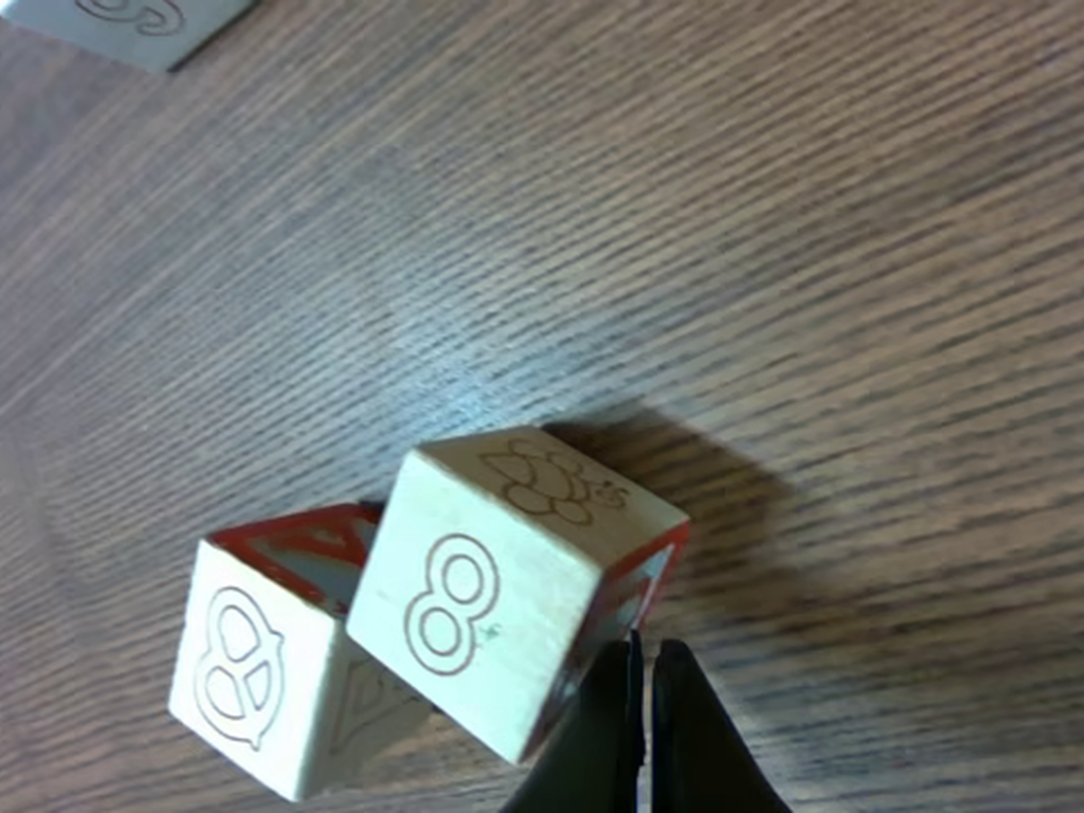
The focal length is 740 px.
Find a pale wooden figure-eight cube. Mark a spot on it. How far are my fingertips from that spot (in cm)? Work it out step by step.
Where the fingertips would meet: pixel (644, 673), depth ≈ 9.5 cm
Pale wooden figure-eight cube: pixel (529, 545), depth ≈ 8.4 cm
Forward = object depth - fingertip depth = 8.4 - 9.5 = -1.1 cm
Right of the fingertips ≈ -1.3 cm
Down from the fingertips ≈ -1.9 cm
Total distance = sqrt(forward^2 + right^2 + down^2) = sqrt((-1.1)^2 + (-1.3)^2 + (-1.9)^2) = 2.6 cm
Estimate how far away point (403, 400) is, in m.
0.130
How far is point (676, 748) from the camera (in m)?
0.065
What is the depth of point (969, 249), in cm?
9.2
